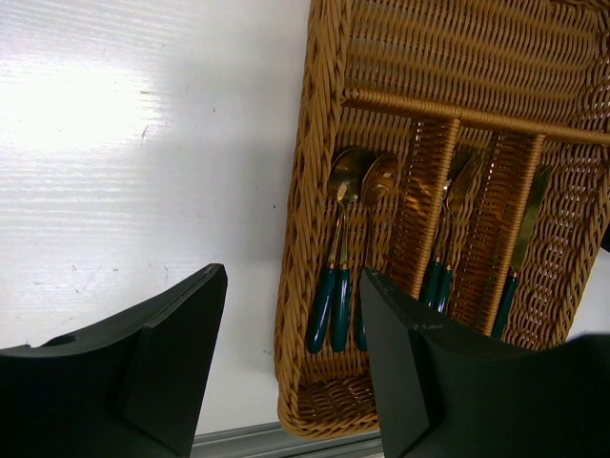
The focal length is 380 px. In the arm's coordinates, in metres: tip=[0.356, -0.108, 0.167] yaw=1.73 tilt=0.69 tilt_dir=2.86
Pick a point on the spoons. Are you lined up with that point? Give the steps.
Spoons: pixel (341, 305)
Going straight down, the gripper lands at: (232, 203)
Error right in the picture ≈ 0.088 m
Error up in the picture ≈ -0.094 m
Picture right, in the arm's axes = (cos(yaw), sin(yaw)) = (cos(1.73), sin(1.73)) = (-0.159, 0.987)
Picture up, in the arm's axes = (-sin(yaw), cos(yaw)) = (-0.987, -0.159)
Move = error right · picture right + error up · picture up = 0.088 · (-0.159, 0.987) + (-0.094) · (-0.987, -0.159) = (0.079, 0.102) m
Goal = tip + move = (0.356, -0.108) + (0.079, 0.102) = (0.435, -0.006) m
Distance to move = √(0.079² + 0.102²) = 0.129 m
Lined up (within 0.02 m)? 0.129 ≥ 0.02, so no
